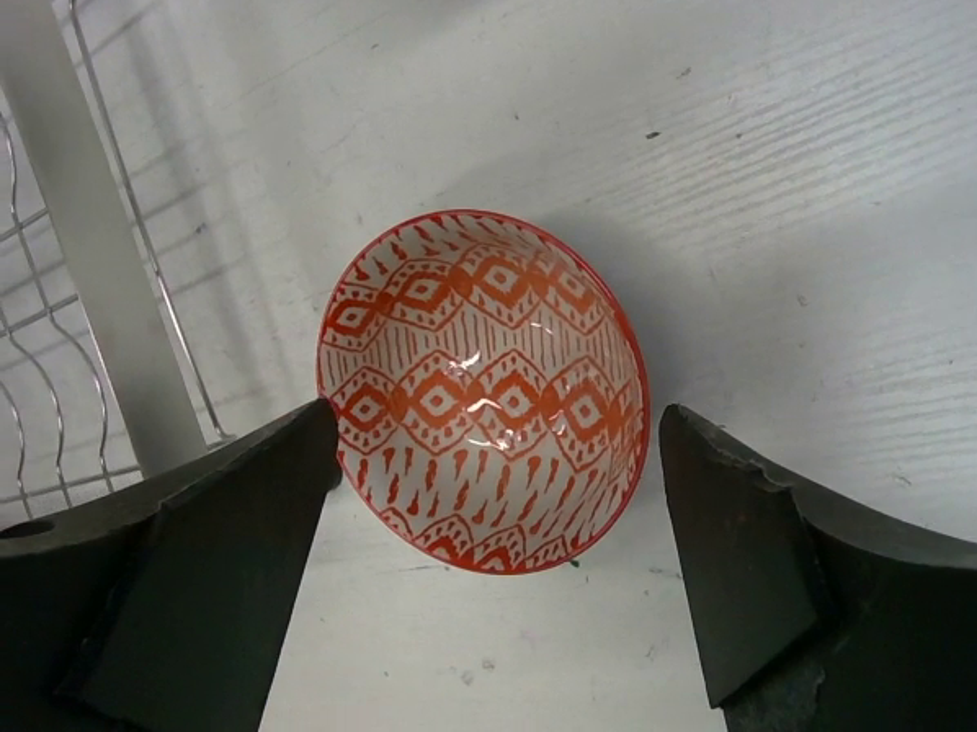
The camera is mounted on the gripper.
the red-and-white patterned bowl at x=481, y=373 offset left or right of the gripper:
0.010 meters left
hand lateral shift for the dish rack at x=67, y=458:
0.282 meters left
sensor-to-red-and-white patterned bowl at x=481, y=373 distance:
0.248 meters
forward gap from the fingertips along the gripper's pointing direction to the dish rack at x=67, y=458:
0.115 meters
